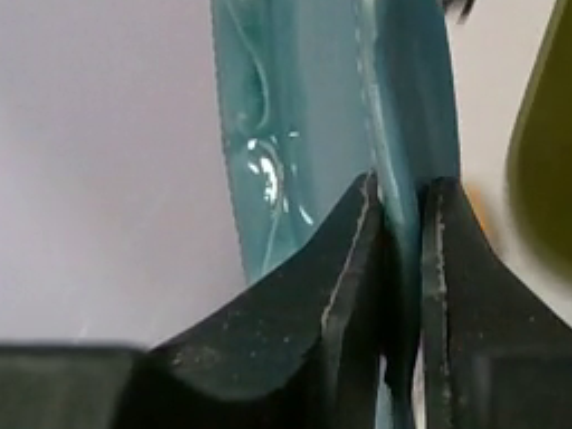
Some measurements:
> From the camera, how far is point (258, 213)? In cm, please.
29.4
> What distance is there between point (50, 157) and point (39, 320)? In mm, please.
138
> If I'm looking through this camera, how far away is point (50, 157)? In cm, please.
78.5
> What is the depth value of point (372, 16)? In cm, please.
12.8
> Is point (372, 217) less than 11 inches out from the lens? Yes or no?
Yes
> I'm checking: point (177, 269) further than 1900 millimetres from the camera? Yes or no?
No
